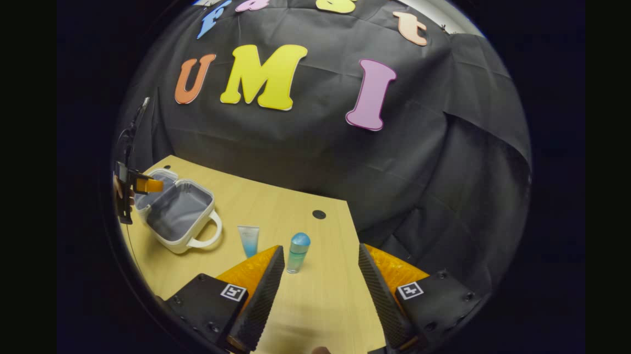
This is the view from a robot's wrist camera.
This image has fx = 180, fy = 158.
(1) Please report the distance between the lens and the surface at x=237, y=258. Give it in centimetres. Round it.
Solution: 41 cm.
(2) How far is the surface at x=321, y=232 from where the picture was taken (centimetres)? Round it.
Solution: 60 cm.
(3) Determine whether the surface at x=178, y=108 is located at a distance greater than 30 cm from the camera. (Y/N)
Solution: Y.
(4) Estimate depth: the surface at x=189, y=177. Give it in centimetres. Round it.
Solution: 67 cm.
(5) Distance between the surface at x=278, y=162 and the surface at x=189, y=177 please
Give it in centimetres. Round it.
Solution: 42 cm.
